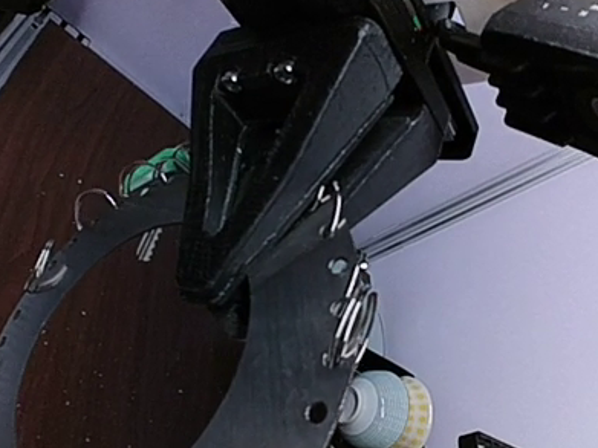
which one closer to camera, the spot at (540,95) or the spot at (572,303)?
the spot at (540,95)
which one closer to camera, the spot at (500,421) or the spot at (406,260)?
the spot at (500,421)
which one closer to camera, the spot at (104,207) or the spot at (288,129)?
the spot at (288,129)
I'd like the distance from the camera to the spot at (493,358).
around 0.734m
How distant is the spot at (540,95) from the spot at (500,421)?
around 0.682m
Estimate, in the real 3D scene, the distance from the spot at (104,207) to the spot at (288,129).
around 0.437m
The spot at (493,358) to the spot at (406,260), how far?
around 0.270m
